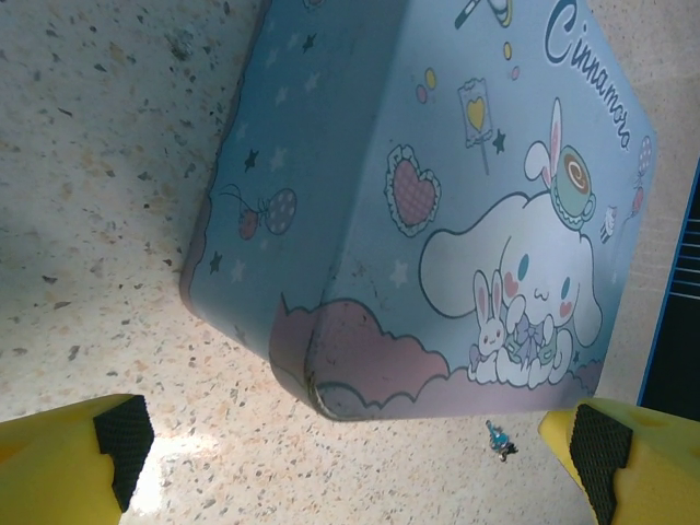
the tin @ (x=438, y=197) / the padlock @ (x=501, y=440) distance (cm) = 27
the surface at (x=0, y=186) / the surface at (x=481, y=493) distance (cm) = 32
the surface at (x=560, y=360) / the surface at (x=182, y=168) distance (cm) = 15
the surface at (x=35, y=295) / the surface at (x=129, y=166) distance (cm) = 4
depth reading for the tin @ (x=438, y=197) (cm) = 10
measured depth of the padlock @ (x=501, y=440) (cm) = 30
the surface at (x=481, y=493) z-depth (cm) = 30
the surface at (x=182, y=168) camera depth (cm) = 13
